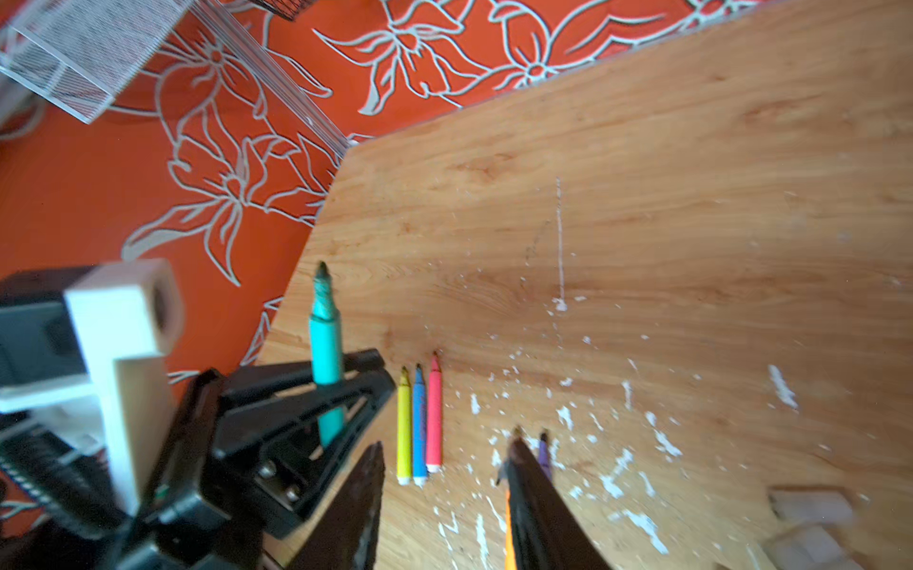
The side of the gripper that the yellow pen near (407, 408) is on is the left.
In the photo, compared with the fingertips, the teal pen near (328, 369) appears higher.
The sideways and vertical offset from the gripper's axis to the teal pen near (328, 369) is 57 mm to the left and 23 mm down.
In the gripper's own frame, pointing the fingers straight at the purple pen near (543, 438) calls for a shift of 94 mm to the right and 175 mm down.
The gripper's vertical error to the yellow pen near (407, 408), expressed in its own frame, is 221 mm down.
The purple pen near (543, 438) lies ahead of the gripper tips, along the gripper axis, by 141 mm.
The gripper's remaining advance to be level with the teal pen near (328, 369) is 61 mm.
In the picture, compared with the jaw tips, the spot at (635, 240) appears higher.
